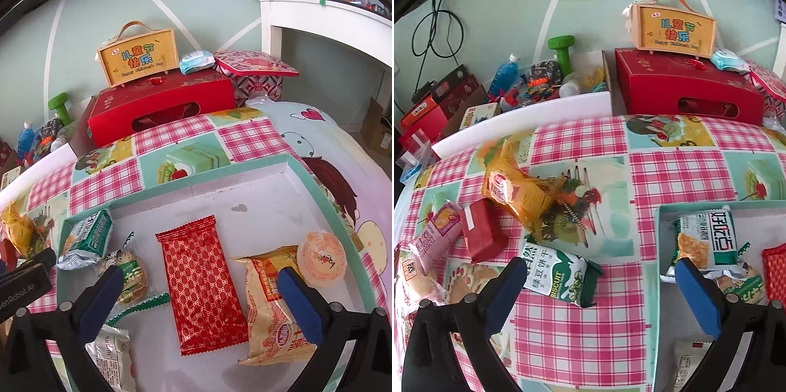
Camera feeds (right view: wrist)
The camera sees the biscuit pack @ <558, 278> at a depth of 136 millimetres.
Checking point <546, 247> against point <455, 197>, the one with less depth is point <546, 247>.
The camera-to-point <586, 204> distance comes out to 195 millimetres.
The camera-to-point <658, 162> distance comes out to 201 millimetres.
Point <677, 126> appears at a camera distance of 221 millimetres.
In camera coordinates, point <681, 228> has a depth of 137 millimetres.
